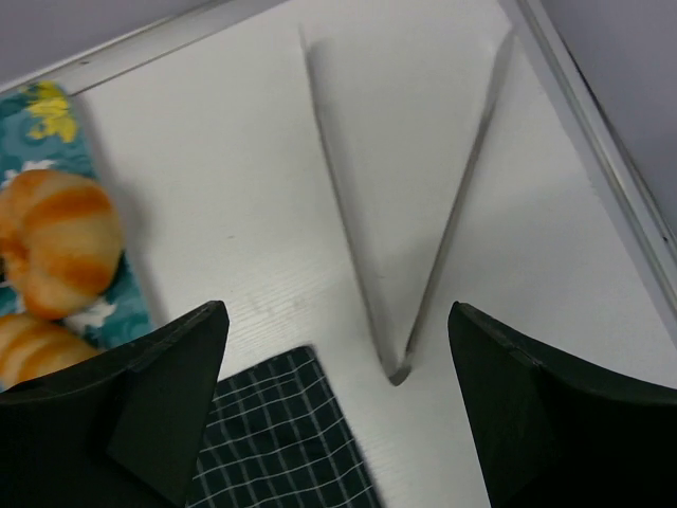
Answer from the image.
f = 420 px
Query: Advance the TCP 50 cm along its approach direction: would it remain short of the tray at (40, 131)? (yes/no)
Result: no
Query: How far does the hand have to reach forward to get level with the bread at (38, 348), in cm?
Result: Around 5.5 cm forward.
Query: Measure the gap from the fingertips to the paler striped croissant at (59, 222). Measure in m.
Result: Estimated at 0.226 m.
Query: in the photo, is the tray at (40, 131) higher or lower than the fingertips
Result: In the photo, the tray at (40, 131) appears higher than the fingertips.
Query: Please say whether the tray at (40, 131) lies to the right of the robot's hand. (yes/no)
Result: no
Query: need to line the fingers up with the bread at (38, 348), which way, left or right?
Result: Hmm, left.
